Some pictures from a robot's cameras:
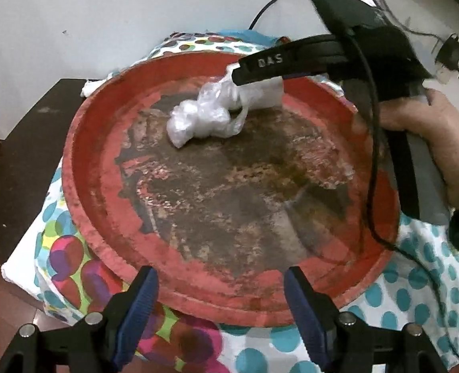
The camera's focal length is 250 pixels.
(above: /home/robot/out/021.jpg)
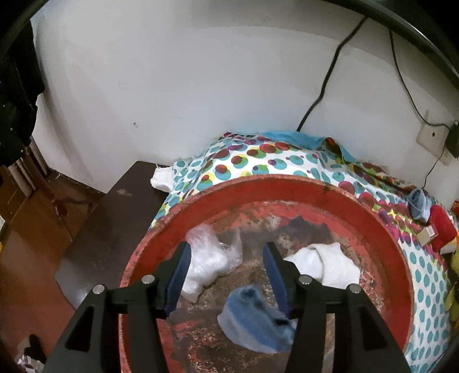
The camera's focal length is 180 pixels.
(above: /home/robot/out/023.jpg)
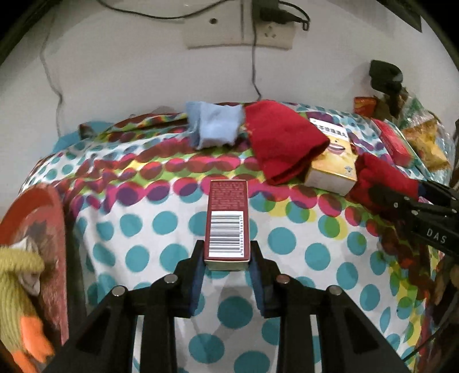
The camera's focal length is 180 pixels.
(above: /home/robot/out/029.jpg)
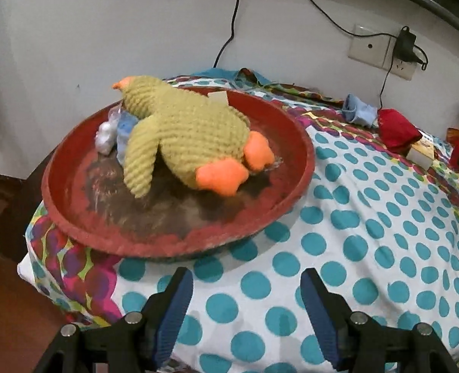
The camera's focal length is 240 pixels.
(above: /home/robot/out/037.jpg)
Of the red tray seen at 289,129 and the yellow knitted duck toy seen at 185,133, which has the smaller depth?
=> yellow knitted duck toy
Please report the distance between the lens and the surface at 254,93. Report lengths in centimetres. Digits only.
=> 45.8
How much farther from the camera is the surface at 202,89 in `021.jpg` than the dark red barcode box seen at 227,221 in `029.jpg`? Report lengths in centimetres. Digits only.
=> 12.3
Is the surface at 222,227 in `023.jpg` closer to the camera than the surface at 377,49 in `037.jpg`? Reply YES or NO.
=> YES
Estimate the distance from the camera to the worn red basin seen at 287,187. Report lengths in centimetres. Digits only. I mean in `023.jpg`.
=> 22.5
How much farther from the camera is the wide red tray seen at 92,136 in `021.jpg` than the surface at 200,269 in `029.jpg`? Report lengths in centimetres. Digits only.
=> 11.6
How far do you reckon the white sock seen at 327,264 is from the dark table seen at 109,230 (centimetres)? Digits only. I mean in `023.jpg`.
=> 46.5
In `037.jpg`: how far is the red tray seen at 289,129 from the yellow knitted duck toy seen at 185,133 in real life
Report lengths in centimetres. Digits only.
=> 16.0
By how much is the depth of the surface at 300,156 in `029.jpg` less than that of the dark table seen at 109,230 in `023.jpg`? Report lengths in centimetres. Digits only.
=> 23.1
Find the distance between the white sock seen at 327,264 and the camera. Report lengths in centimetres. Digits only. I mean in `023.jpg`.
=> 13.0
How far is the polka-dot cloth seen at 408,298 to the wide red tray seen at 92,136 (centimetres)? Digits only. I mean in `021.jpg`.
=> 35.8
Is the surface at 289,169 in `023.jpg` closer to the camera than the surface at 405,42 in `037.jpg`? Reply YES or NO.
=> YES
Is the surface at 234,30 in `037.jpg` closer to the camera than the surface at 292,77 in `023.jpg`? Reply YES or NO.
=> NO
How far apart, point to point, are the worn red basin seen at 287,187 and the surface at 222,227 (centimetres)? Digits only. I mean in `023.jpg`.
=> 10.0
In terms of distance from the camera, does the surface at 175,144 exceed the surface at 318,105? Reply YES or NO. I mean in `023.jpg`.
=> YES
